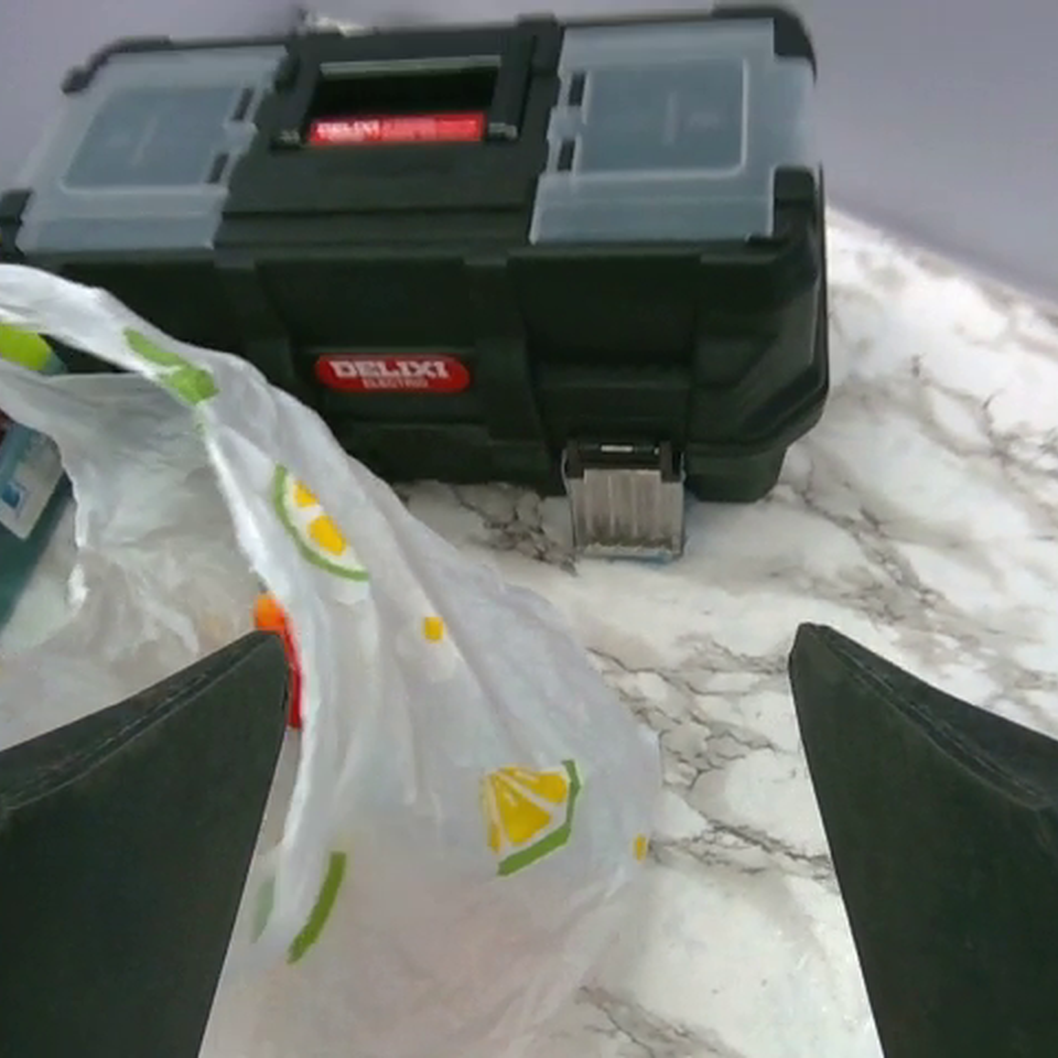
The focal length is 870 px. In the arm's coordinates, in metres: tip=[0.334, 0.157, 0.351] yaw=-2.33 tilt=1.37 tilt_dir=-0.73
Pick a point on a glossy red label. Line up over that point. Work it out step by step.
Glossy red label: pixel (413, 373)
Where the gripper would land: (636, 878)
Offset right in the image ≈ -0.095 m
Offset up in the image ≈ 0.222 m
Image right, in the arm's axes = (cos(yaw), sin(yaw)) = (cos(-2.33), sin(-2.33)) = (-0.688, -0.725)
Image up, in the arm's axes = (-sin(yaw), cos(yaw)) = (0.725, -0.688)
Move = offset right · image right + offset up · image up = -0.095 · (-0.688, -0.725) + 0.222 · (0.725, -0.688) = (0.226, -0.084) m
Goal = tip + move = (0.334, 0.157) + (0.226, -0.084) = (0.560, 0.073) m
Length of the move = √(0.226² + (-0.084)²) = 0.241 m
Lined up before the move (within 0.02 m)? 0.241 ≥ 0.02, so no
